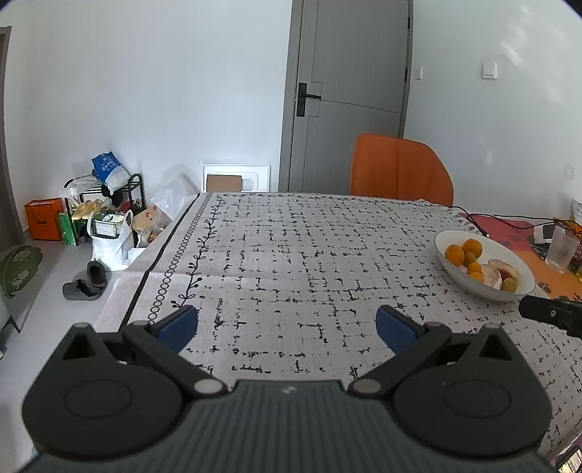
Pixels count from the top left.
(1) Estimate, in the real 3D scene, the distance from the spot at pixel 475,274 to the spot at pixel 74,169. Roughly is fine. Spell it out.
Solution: Eight feet
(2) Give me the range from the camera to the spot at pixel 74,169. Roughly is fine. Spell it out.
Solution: Five feet
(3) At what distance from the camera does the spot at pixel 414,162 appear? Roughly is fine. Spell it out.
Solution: Three feet
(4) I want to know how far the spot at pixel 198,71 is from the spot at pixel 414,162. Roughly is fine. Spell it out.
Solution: Five feet
